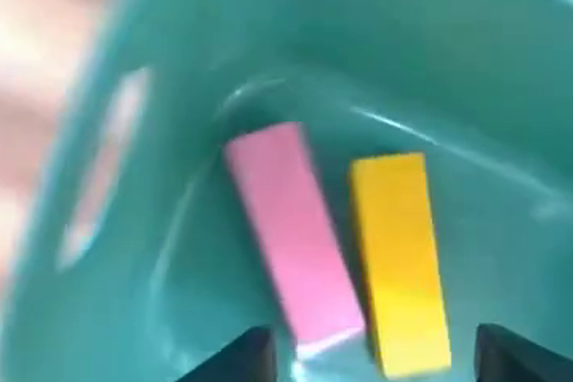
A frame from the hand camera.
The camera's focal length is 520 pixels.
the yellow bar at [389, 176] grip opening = 2.5 cm
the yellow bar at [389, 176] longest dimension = 7.3 cm
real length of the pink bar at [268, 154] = 7.1 cm
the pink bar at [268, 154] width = 2.3 cm
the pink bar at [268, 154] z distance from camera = 16.4 cm
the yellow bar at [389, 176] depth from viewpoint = 17.2 cm
